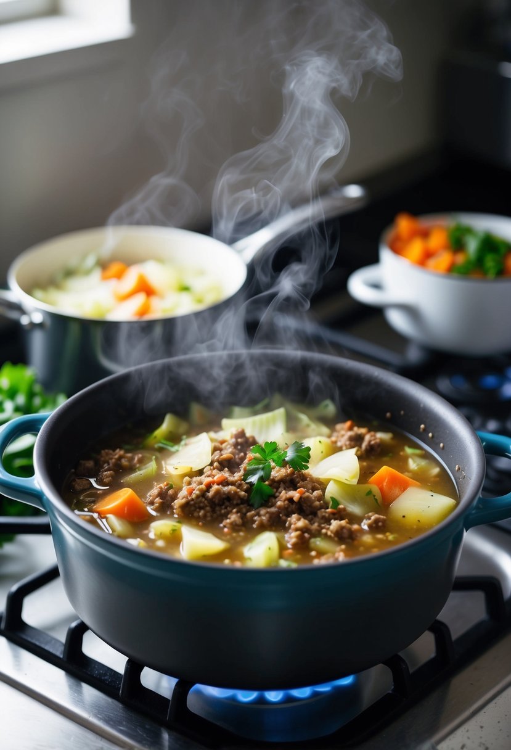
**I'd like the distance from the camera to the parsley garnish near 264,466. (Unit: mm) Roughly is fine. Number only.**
809

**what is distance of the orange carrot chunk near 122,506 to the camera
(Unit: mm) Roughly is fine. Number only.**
814

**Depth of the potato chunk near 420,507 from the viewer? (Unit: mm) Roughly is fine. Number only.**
816

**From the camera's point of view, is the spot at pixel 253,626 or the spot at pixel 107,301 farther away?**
spot at pixel 107,301

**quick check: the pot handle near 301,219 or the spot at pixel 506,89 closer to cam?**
pot handle near 301,219

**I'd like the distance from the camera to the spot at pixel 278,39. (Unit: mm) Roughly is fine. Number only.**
1314

